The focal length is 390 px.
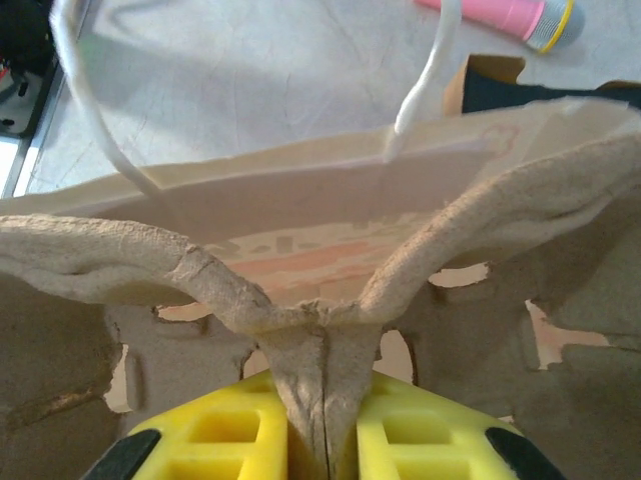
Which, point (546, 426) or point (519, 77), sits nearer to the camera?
point (546, 426)

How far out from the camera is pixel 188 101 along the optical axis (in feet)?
1.268

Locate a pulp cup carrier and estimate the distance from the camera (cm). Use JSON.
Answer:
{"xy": [321, 330], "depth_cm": 7.0}

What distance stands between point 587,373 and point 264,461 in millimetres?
116

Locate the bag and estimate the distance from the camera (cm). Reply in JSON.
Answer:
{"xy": [331, 200], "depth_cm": 19.9}

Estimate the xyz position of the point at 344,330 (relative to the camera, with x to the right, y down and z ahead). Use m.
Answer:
(0.005, 0.016, 0.070)

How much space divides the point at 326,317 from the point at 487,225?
34 mm

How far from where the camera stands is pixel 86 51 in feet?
1.272

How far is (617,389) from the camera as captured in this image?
0.394 ft

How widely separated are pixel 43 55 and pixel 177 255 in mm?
428

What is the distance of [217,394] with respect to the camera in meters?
0.076

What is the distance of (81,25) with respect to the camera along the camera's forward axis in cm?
39.4

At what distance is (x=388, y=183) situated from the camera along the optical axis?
199 mm

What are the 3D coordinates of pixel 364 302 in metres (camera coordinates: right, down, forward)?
(0.008, 0.010, 0.068)

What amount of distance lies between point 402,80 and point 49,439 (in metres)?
0.414

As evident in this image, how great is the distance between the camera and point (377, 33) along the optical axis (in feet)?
1.391

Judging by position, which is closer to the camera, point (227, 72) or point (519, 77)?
point (227, 72)

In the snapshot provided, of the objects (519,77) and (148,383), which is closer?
(148,383)

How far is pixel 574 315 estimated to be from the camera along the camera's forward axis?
123 mm
